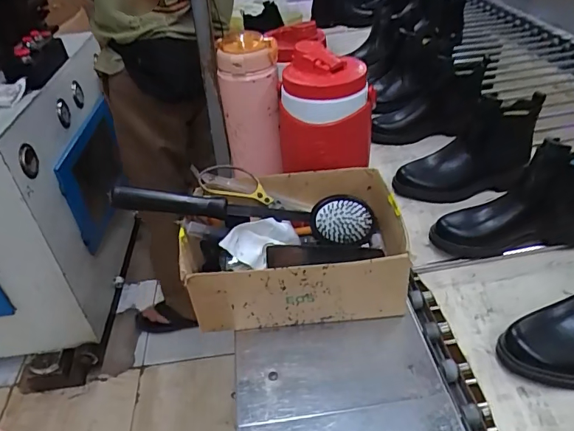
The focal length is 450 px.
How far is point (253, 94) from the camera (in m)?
0.719
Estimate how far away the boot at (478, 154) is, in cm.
78.5
